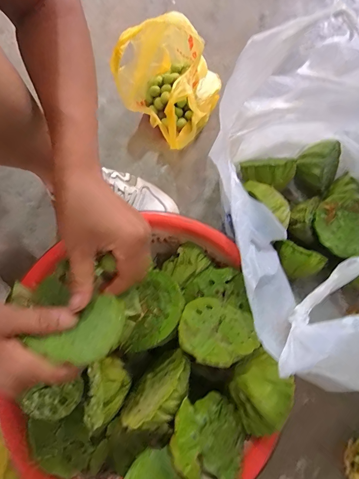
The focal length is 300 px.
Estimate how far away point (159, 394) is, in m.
0.298
